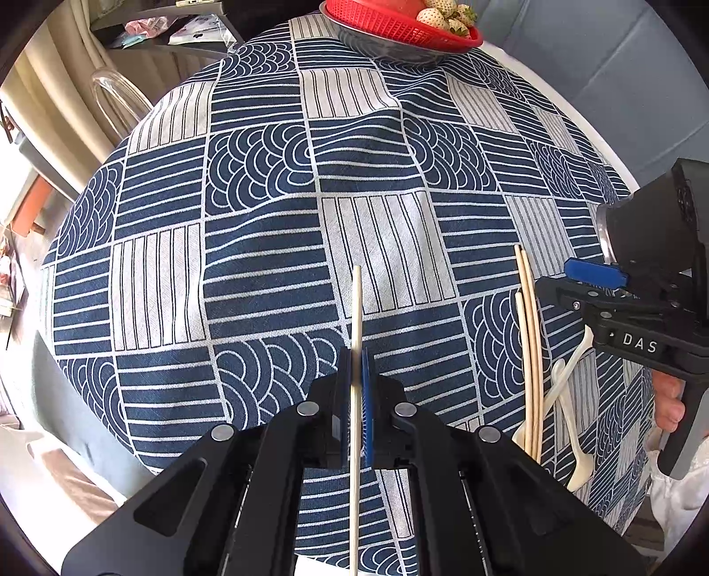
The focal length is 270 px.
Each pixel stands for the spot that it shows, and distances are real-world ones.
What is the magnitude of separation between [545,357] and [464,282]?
0.303 ft

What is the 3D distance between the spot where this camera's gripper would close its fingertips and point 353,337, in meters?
0.012

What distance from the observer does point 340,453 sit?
0.221 ft

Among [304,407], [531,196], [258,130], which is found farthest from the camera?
[531,196]

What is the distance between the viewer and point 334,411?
7.8 cm

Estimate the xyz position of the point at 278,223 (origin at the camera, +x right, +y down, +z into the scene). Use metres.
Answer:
(-0.043, -0.037, 0.150)

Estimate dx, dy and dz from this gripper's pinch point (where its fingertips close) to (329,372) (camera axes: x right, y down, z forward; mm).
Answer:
(-12, 10, 9)

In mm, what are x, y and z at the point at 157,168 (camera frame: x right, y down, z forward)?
(-142, -87, 146)

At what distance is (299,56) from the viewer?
7.44 inches

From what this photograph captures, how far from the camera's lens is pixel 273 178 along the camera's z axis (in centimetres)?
15.7

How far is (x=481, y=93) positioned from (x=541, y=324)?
9.86 inches

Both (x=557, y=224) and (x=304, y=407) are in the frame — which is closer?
(x=304, y=407)

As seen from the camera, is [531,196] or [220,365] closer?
[220,365]

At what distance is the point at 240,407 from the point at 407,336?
0.100m

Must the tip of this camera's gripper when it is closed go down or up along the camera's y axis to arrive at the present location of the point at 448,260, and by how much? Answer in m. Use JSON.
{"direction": "up", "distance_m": 0.052}

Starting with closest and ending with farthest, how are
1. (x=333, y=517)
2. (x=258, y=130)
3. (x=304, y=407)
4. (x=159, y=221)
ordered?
(x=304, y=407) → (x=333, y=517) → (x=159, y=221) → (x=258, y=130)

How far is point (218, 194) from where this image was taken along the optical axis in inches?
5.88

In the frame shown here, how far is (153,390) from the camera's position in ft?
0.387

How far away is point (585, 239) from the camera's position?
0.200m

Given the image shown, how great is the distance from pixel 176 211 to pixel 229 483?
15.7cm

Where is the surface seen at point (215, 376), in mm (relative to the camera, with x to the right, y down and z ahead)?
(-74, 47, 128)

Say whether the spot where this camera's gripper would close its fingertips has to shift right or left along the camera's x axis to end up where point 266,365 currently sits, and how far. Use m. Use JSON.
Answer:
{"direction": "left", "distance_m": 0.046}

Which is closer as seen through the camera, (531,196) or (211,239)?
(211,239)

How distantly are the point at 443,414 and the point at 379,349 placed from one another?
0.188 ft

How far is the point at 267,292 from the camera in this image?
0.142 metres

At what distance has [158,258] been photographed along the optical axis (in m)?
0.135

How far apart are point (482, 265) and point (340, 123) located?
0.143 meters
